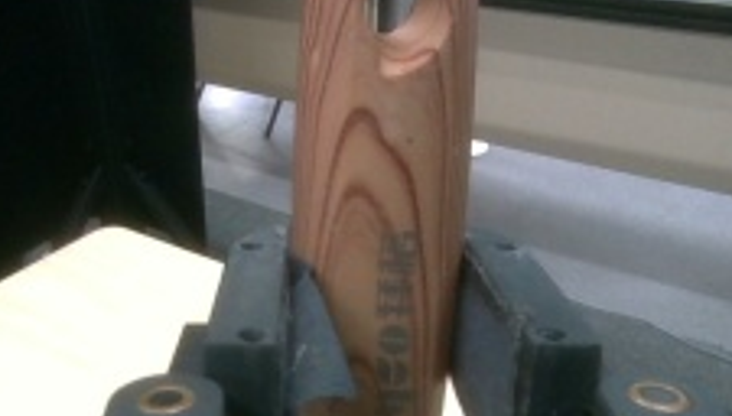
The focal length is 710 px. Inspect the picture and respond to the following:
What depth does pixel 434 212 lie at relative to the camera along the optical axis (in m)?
0.09

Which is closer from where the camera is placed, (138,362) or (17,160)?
(138,362)

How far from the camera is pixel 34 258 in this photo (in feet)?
4.61

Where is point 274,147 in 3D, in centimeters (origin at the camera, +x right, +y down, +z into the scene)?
(-30.4, -19.6, 232.8)

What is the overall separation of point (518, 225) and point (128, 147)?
103.9cm

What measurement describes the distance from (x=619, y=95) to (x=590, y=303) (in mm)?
497

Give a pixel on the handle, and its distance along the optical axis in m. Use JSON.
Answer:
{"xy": [385, 173], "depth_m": 0.090}

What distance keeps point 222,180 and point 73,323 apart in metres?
1.58

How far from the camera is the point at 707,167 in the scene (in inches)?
55.77

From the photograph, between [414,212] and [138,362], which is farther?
[138,362]

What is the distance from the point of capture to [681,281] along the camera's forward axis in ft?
5.70

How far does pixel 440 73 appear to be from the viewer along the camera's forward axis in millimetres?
89

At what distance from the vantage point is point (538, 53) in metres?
1.42

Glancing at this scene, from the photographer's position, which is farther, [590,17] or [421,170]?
[590,17]

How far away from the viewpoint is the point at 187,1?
138.3 cm

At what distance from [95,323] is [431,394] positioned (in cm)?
52.5

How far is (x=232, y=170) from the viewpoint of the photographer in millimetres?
2181

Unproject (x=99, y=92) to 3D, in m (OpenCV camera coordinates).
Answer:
(-0.538, -0.232, 1.393)
